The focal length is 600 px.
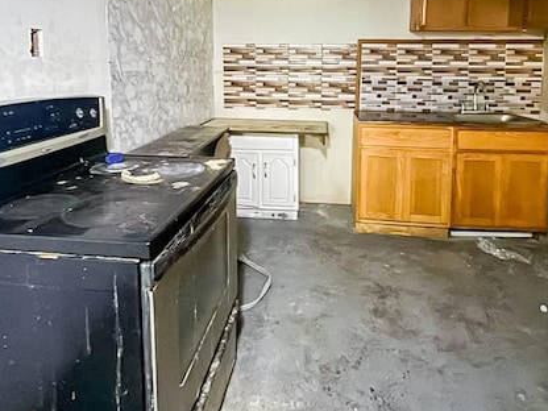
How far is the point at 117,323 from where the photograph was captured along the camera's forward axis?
1350 mm

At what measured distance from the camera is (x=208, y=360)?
1952 mm

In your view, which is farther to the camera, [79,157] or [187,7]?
[187,7]

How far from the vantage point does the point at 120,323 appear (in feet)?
4.43

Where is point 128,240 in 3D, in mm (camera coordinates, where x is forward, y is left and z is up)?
(1338, 327, -78)

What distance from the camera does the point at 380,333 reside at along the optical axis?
3.02 meters

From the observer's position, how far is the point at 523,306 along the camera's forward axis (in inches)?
134

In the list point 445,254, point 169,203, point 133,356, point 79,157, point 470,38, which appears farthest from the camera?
point 470,38

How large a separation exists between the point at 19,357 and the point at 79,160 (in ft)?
3.30

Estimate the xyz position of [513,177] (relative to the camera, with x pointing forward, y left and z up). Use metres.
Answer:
(4.56, -1.75, 0.21)

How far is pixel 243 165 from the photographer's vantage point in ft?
16.5

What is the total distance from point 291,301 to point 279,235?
1267 millimetres

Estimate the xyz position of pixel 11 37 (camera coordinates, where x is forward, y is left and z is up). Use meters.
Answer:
(1.94, 0.87, 0.56)

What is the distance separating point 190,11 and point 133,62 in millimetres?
1522

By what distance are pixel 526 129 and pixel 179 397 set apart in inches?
146

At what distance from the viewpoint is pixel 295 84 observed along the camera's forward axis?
5.42 meters

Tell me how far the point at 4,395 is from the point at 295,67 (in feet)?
14.4

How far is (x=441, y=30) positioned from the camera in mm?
5021

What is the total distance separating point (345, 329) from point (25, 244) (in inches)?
79.3

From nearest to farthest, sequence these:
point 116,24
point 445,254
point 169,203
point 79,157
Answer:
1. point 169,203
2. point 79,157
3. point 116,24
4. point 445,254

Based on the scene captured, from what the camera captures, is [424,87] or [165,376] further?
[424,87]

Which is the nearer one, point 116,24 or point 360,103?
point 116,24

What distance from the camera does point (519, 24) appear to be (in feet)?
16.3
